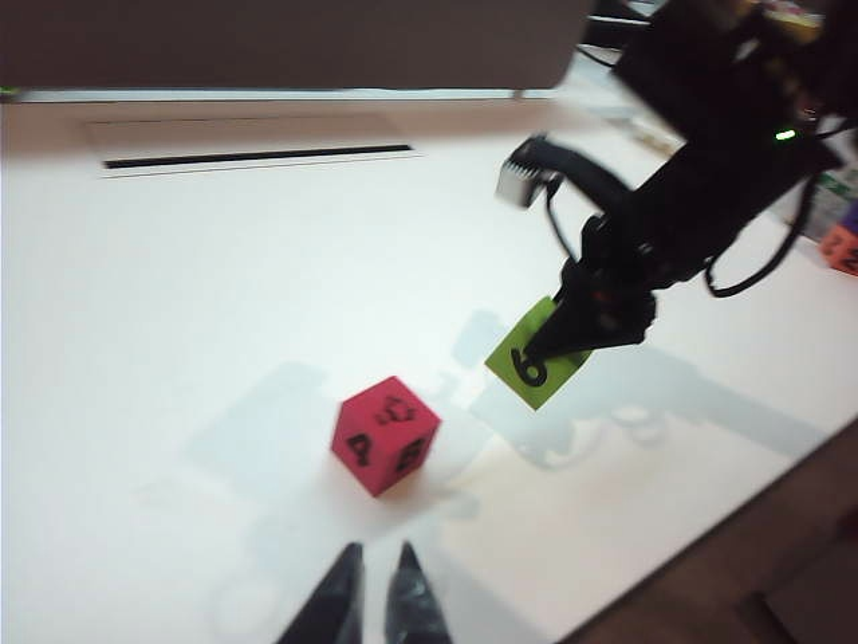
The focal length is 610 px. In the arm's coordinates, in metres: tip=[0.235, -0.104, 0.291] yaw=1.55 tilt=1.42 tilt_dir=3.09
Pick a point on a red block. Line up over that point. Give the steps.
Red block: pixel (385, 425)
Where the gripper would land: below the image
Offset right in the image ≈ 0.016 m
Offset up in the image ≈ 0.222 m
Image right, in the arm's axes = (cos(yaw), sin(yaw)) = (cos(1.55), sin(1.55)) = (0.021, 1.000)
Image up, in the arm's axes = (-sin(yaw), cos(yaw)) = (-1.000, 0.021)
Move = offset right * image right + offset up * image up = 0.016 * (0.021, 1.000) + 0.222 * (-1.000, 0.021) = (-0.222, 0.021) m
Goal = tip + move = (0.235, -0.104) + (-0.222, 0.021) = (0.013, -0.083) m
Distance to move = sqrt((-0.222)^2 + 0.021^2) = 0.223 m
Lined up to begin with (within 0.02 m)? 0.223 >= 0.02, so no
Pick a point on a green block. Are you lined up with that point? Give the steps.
Green block: pixel (534, 381)
Where the gripper would land: below the image
Offset right in the image ≈ 0.114 m
Offset up in the image ≈ 0.261 m
Image right, in the arm's axes = (cos(yaw), sin(yaw)) = (cos(1.55), sin(1.55)) = (0.021, 1.000)
Image up, in the arm's axes = (-sin(yaw), cos(yaw)) = (-1.000, 0.021)
Move = offset right * image right + offset up * image up = 0.114 * (0.021, 1.000) + 0.261 * (-1.000, 0.021) = (-0.259, 0.119) m
Goal = tip + move = (0.235, -0.104) + (-0.259, 0.119) = (-0.024, 0.015) m
Distance to move = sqrt((-0.259)^2 + 0.119^2) = 0.285 m
Lined up (within 0.02 m)? 0.285 >= 0.02, so no
